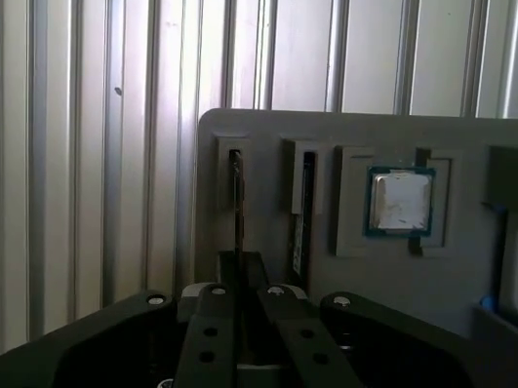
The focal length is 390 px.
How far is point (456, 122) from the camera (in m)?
0.21
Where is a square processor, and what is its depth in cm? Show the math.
Position in the image: (399, 195)
Edges: (399, 236), (401, 168)
Size in pixels = sqrt((401 - 399)^2 + (236 - 168)^2) = 68 px
Physical size ≈ 3.6 cm
Depth = focal length * physical size / size in pixels = 390 * 3.6 / 68 = 20.6 cm
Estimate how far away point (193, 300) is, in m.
0.12
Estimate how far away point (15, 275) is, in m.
0.21
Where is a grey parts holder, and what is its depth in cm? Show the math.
Position in the image: (434, 278)
Edges: (196, 216), (502, 228)
Size in pixels = sqrt((502 - 196)^2 + (228 - 216)^2) = 306 px
Physical size ≈ 17.1 cm
Depth = focal length * physical size / size in pixels = 390 * 17.1 / 306 = 21.8 cm
